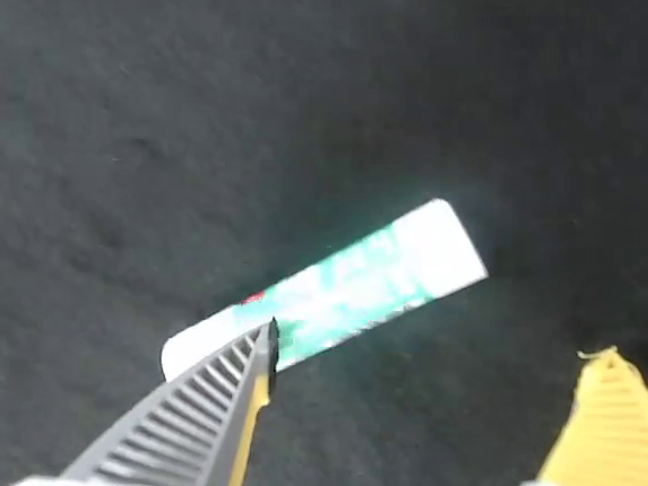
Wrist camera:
Give the depth of the white eraser at pixel (364, 279) relative to the camera. In centimetres, please. Round it. Just the number. -> 13
How much distance lies between the spot at pixel (586, 86) and the white eraser at pixel (364, 279), point to point, in centimetres? Round it. Just the number. -> 7
Where along the depth axis is the spot at pixel (586, 86), counting from the camera, in centimetres? Round it. Just the number. -> 12
If you measured straight from the spot at pixel (417, 197) to the spot at pixel (244, 144) with a ruler, what would you get, in centimetres? Round it. Just the number. -> 5
How far from the camera would you say the spot at pixel (244, 144) is, in centimetres? Round it. Just the number. -> 14
